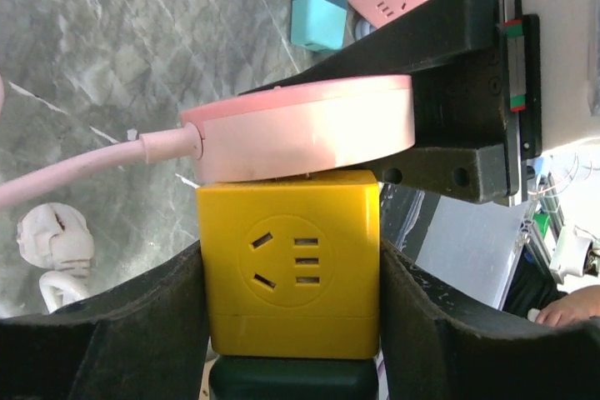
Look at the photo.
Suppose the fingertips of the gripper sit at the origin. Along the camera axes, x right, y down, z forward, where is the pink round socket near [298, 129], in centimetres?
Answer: 0.1, -4.1, -3.0
